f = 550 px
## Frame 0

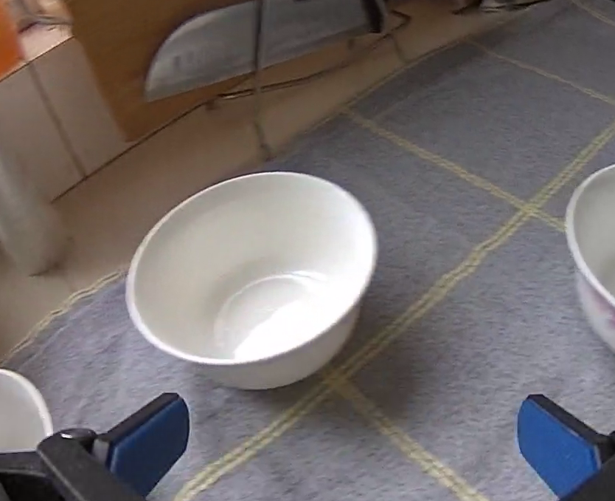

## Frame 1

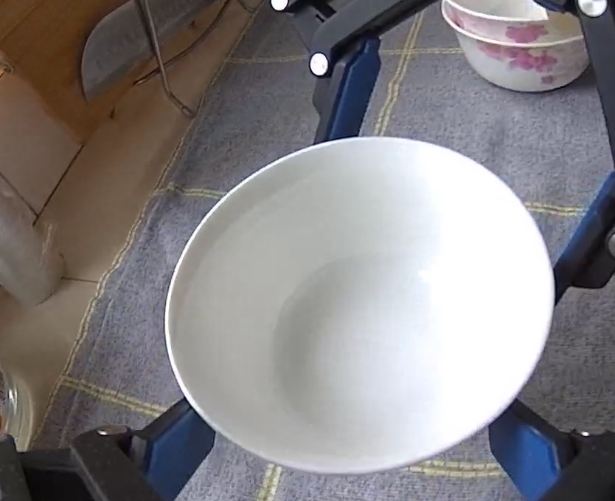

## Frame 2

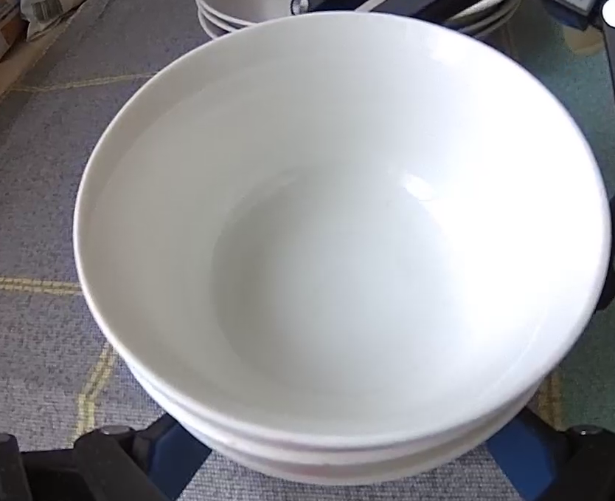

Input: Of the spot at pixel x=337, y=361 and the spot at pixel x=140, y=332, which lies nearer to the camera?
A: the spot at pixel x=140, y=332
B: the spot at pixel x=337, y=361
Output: A
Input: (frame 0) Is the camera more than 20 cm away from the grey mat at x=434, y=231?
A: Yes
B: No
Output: A
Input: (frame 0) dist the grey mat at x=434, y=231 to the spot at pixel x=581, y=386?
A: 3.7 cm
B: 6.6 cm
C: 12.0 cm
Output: C
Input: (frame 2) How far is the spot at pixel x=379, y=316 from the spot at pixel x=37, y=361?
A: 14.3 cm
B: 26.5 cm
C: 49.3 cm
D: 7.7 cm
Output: A
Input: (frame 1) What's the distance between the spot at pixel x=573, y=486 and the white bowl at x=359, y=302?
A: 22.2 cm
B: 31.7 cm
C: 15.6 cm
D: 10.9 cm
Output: D
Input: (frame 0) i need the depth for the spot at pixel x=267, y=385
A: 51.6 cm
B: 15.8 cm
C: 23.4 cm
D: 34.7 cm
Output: C
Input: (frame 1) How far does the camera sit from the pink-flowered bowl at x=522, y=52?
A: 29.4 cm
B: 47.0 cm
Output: A
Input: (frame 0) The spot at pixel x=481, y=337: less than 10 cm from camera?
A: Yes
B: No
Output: B
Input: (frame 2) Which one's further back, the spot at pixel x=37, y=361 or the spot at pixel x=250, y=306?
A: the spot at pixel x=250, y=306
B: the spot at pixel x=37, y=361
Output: B
